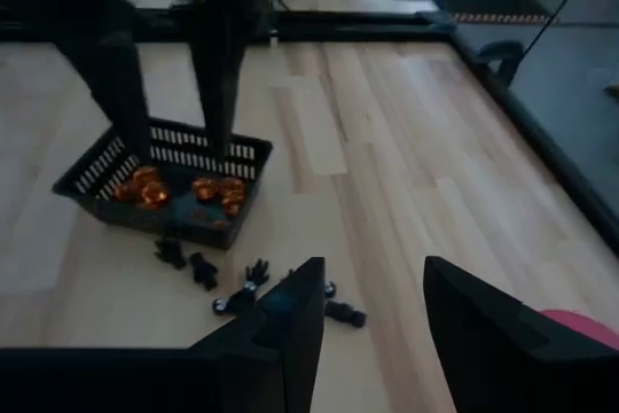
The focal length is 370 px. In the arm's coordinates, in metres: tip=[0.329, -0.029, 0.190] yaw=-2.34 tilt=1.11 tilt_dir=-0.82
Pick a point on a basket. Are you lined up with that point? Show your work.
Basket: pixel (89, 176)
Going straight down, the gripper lands: below the picture
Gap right in the picture ≈ -0.218 m
Gap up in the picture ≈ 0.183 m
Picture right, in the arm's axes = (cos(yaw), sin(yaw)) = (cos(-2.34), sin(-2.34)) = (-0.696, -0.718)
Picture up, in the arm's axes = (-sin(yaw), cos(yaw)) = (0.718, -0.696)
Move = gap right * picture right + gap up * picture up = -0.218 * (-0.696, -0.718) + 0.183 * (0.718, -0.696) = (0.283, 0.029) m
Goal = tip + move = (0.329, -0.029) + (0.283, 0.029) = (0.612, 0.000) m
Distance to move = sqrt(0.283^2 + 0.029^2) = 0.284 m
Lined up (within 0.02 m)? 0.284 >= 0.02, so no
